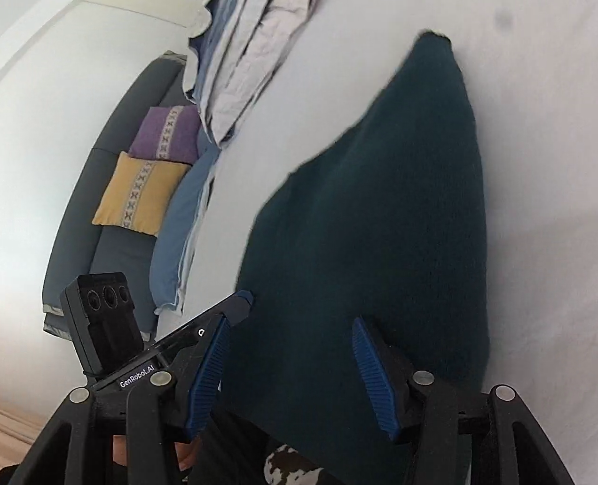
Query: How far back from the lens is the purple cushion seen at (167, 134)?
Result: 1.48 m
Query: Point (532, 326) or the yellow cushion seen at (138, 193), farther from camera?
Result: The yellow cushion seen at (138, 193)
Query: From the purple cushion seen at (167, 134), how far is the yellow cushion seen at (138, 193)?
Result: 0.38 m
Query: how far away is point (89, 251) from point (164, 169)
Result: 0.66 m
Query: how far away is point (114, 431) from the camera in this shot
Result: 0.06 m
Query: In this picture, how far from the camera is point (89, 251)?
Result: 1.36 m
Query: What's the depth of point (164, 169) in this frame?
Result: 1.44 m
